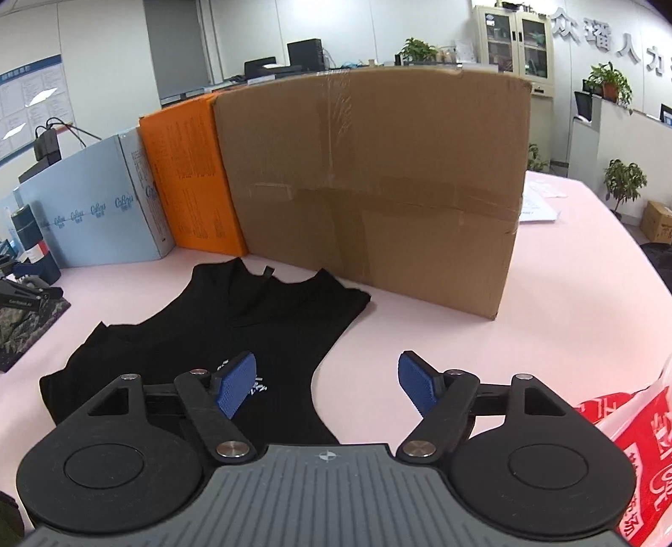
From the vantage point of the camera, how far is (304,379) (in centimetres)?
31.8

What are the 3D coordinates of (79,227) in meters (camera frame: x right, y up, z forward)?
(-0.590, 0.113, 0.558)

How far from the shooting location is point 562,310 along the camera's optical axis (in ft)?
1.184

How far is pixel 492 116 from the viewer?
241 millimetres

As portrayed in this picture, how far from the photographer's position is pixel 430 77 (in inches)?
9.85

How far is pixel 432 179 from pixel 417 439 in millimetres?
295

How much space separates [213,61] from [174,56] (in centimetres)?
69.7

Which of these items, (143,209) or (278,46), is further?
(278,46)

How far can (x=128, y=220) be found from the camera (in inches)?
21.29

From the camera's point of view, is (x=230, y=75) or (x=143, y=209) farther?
(x=230, y=75)

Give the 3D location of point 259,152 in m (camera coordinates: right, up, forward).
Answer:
(-0.103, 0.166, 0.408)

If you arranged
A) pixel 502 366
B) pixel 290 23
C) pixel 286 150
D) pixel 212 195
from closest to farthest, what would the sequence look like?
pixel 502 366 < pixel 286 150 < pixel 212 195 < pixel 290 23

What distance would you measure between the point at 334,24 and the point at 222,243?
3.972 m

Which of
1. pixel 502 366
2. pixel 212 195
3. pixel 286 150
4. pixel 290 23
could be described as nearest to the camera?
pixel 502 366

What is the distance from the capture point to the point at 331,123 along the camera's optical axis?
13.13 inches

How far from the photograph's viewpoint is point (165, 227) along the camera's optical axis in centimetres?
58.7

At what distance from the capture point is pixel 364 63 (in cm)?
334.8

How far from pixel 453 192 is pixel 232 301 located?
0.317 meters

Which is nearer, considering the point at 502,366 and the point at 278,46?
the point at 502,366

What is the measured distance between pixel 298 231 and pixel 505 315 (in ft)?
1.012

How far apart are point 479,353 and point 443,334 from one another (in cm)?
5.1

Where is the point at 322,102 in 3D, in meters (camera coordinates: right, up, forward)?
(-0.014, 0.193, 0.324)

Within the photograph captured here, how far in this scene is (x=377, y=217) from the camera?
376 millimetres
